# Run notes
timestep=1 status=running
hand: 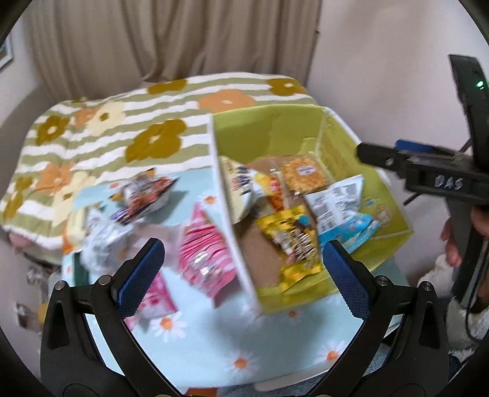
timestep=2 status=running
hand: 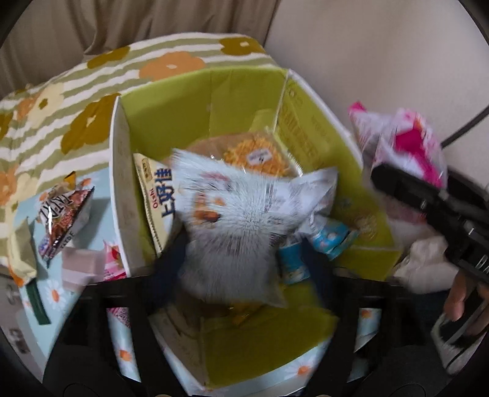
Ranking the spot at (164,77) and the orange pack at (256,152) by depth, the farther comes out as the spot at (164,77).
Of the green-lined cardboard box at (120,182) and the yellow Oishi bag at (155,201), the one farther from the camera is the yellow Oishi bag.
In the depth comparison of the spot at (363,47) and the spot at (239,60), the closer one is the spot at (363,47).
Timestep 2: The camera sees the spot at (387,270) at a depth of fifteen centimetres.
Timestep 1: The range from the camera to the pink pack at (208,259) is twenty-one centimetres.
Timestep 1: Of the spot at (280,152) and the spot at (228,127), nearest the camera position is the spot at (228,127).
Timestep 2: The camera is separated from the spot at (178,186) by eighteen centimetres.
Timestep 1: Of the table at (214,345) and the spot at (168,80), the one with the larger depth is the spot at (168,80).
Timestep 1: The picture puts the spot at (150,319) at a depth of twenty-two centimetres.
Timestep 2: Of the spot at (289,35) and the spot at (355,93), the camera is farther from the spot at (289,35).
